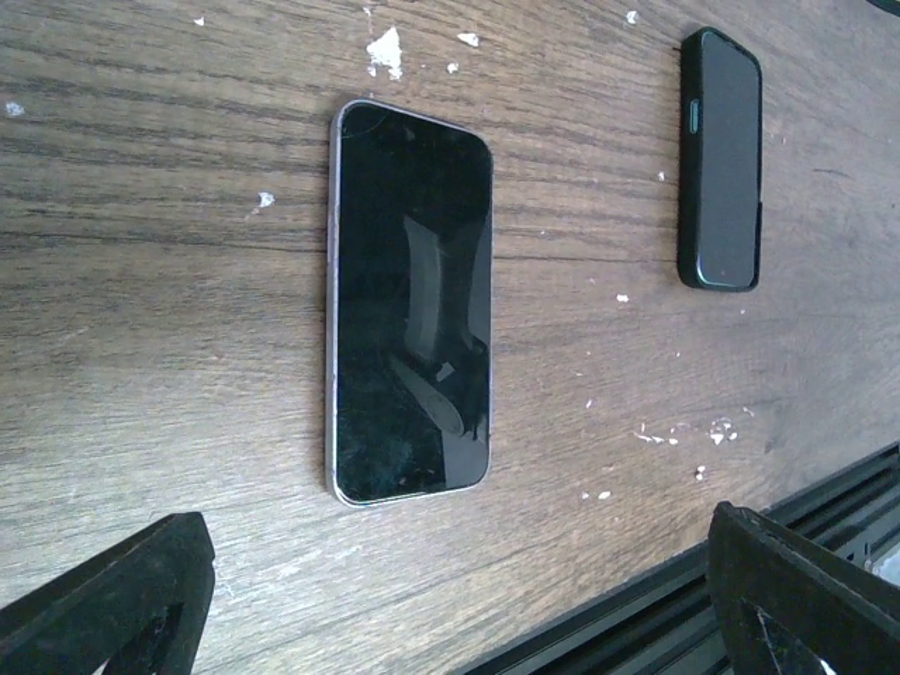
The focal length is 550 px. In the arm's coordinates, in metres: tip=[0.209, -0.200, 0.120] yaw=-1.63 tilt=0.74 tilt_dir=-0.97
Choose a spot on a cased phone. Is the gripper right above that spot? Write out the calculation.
Cased phone: pixel (719, 162)
Where the gripper would land: (265, 443)
Error right in the picture ~ 0.262 m
Error up in the picture ~ 0.137 m
Picture right, in the arm's axes = (cos(yaw), sin(yaw)) = (cos(-1.63), sin(-1.63)) = (-0.059, -0.998)
Picture up, in the arm's axes = (-sin(yaw), cos(yaw)) = (0.998, -0.059)
Move = error right * picture right + error up * picture up = 0.262 * (-0.059, -0.998) + 0.137 * (0.998, -0.059) = (0.121, -0.270) m
New position = tip + move = (0.209, -0.200) + (0.121, -0.270) = (0.330, -0.470) m
Length of the move = sqrt(0.121**2 + (-0.270)**2) = 0.296 m
Lined up (within 0.02 m)? 0.296 >= 0.02, so no
